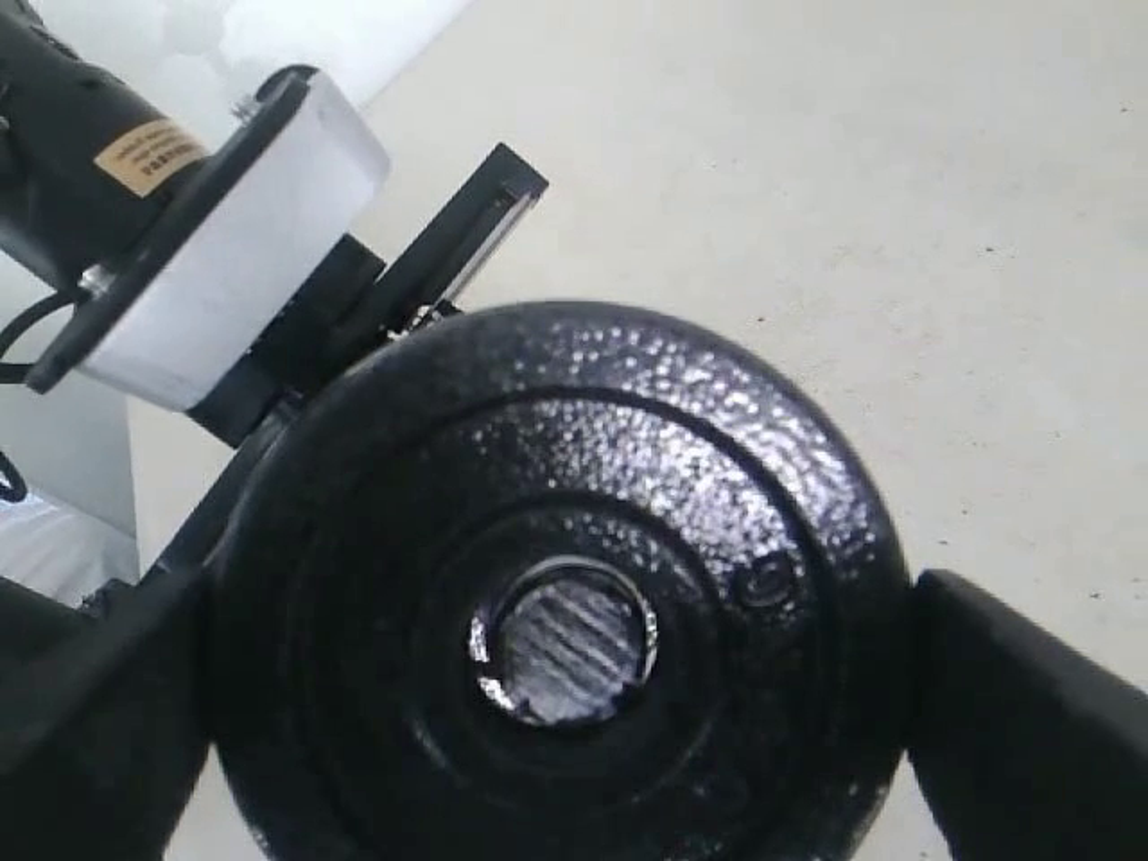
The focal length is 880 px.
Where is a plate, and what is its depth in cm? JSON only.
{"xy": [558, 592], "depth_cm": 9.9}
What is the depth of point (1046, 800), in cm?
7.9
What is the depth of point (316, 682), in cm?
10.0
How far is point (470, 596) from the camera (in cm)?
9.9
